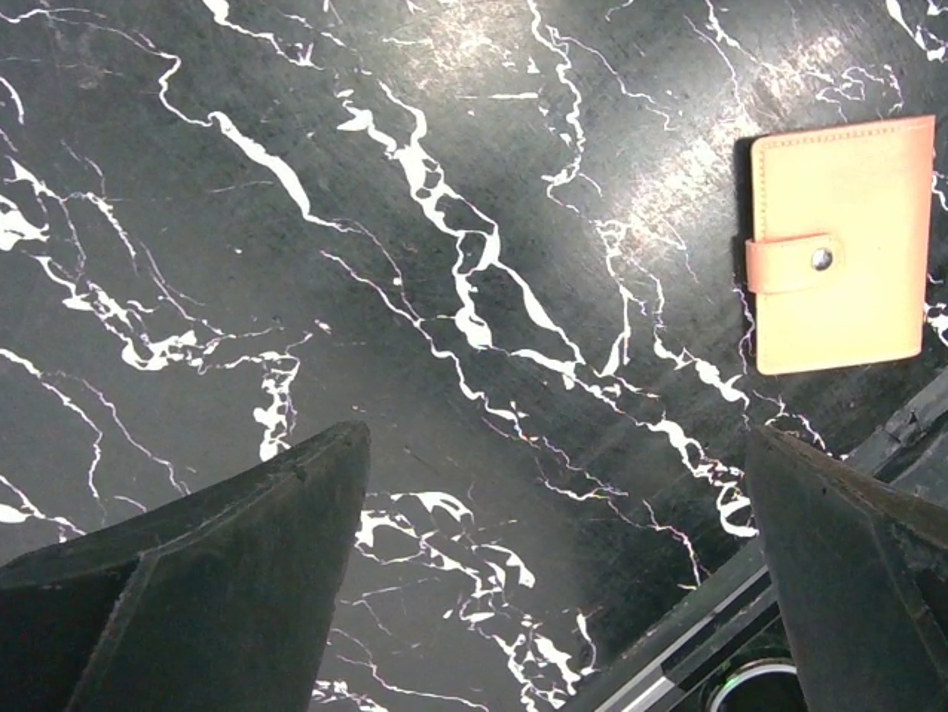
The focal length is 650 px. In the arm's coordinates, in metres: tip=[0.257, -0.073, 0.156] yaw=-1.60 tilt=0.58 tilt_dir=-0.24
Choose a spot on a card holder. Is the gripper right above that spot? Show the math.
Card holder: at (844, 177)
Spot straight below the gripper: (513, 303)
Error right in the picture ≈ 0.137 m
Error up in the picture ≈ 0.054 m
Picture right, in the arm's axes = (cos(yaw), sin(yaw)) = (cos(-1.60), sin(-1.60)) = (-0.029, -1.000)
Picture up, in the arm's axes = (-sin(yaw), cos(yaw)) = (1.000, -0.029)
Move = error right × picture right + error up × picture up = 0.137 × (-0.029, -1.000) + 0.054 × (1.000, -0.029) = (0.050, -0.139) m
Goal = tip + move = (0.257, -0.073) + (0.050, -0.139) = (0.307, -0.212) m
Distance to move = √(0.050² + (-0.139)²) = 0.148 m
Lined up (within 0.02 m)? 0.148 ≥ 0.02, so no
